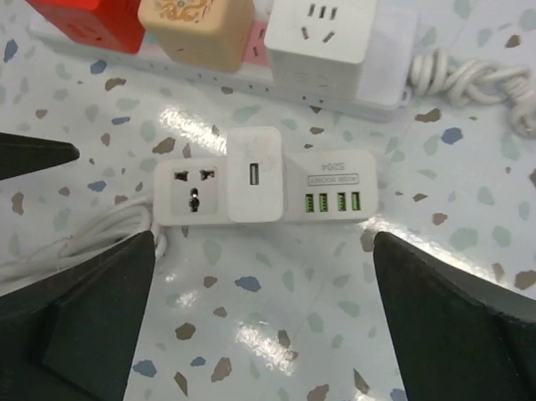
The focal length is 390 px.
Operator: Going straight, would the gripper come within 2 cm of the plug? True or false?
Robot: False
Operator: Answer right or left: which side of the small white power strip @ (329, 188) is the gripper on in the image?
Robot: Left
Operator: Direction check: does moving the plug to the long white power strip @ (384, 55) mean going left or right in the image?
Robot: Right
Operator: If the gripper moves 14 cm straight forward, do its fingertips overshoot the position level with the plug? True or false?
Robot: True
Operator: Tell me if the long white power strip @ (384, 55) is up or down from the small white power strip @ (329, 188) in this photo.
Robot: Up
